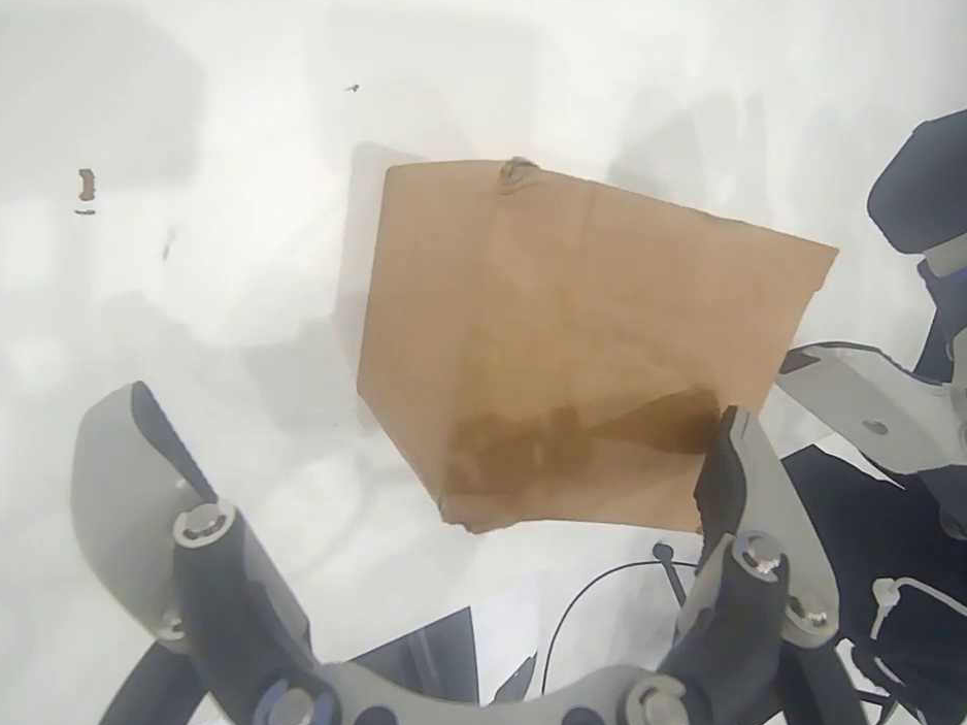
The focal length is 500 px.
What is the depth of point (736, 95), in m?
0.208
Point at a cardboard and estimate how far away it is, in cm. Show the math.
Position in the image: (562, 338)
Edge pixels: (525, 520), (617, 190)
Size in pixels = sqrt((617 - 525)^2 + (520 - 190)^2) = 343 px
Real size ≈ 7.5 cm
Distance = focal length * real size / size in pixels = 500 * 7.5 / 343 = 10.9 cm
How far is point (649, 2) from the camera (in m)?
0.174
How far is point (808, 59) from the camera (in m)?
0.219
